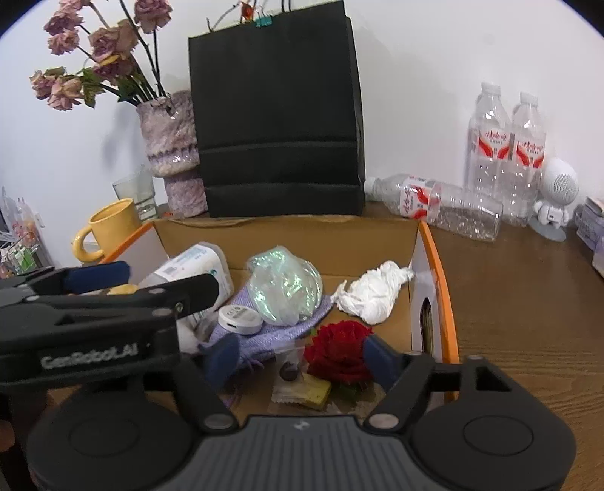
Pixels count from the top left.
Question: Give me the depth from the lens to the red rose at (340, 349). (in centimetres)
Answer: 19.0

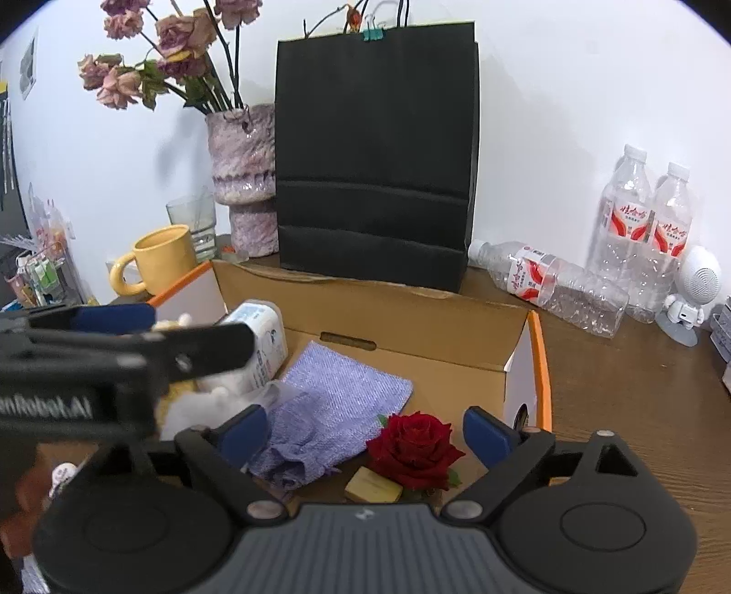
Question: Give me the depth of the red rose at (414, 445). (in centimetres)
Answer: 19.8

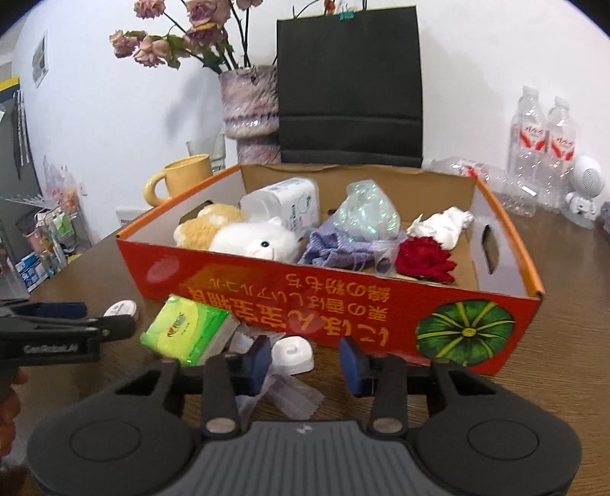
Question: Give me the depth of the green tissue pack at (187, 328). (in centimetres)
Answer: 18.6

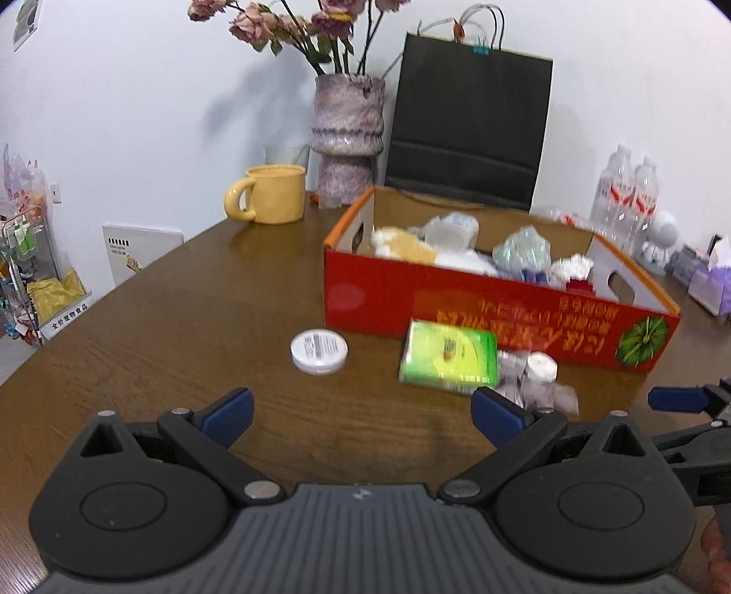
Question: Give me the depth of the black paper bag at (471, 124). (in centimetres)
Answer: 47.8

